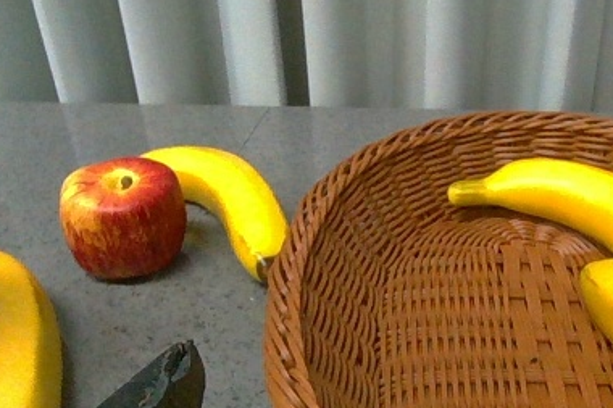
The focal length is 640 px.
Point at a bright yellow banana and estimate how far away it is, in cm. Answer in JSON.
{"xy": [220, 179], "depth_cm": 41.8}
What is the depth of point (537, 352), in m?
0.314
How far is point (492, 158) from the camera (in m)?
0.427
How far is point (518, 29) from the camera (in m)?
0.628
